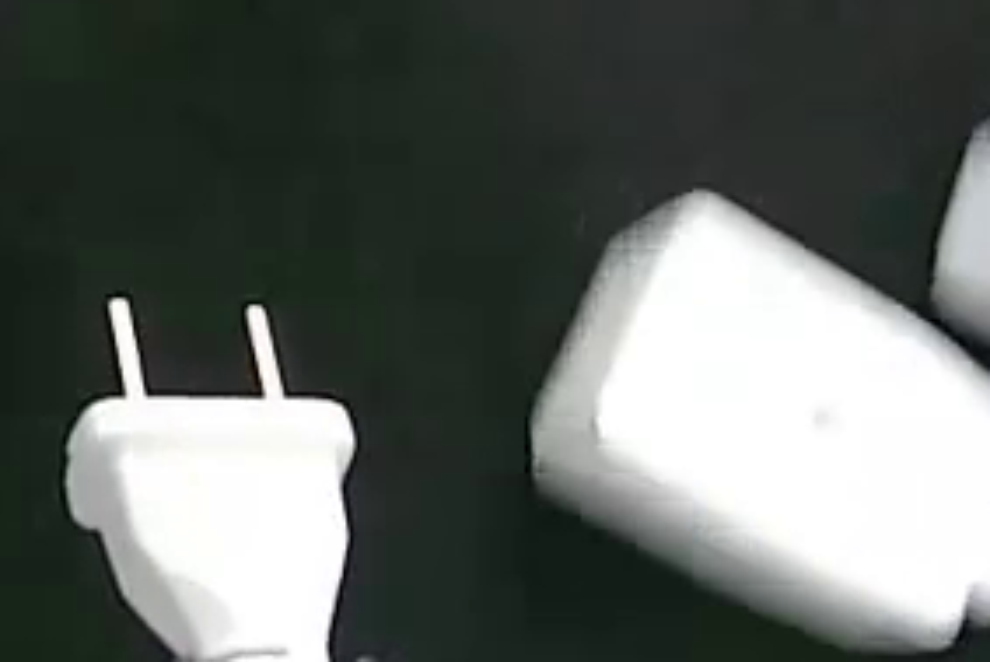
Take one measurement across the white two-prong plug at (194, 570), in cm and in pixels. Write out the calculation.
Physical span ≈ 2.0 cm
Endpoints: (111, 566), (342, 579)
Span in the image = √((342 − 111)² + (579 − 566)²) = 231 px
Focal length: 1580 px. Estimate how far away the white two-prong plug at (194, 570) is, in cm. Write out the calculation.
Distance = focal length × physical span ÷ span in the image = 1580 × 2.0 ÷ 231 = 13.7 cm
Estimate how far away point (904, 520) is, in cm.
17.3
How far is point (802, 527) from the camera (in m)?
0.169
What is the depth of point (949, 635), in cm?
17.5
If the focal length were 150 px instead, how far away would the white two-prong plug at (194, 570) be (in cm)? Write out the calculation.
Distance = focal length × physical span ÷ span in the image = 150 × 2.0 ÷ 231 = 1.3 cm
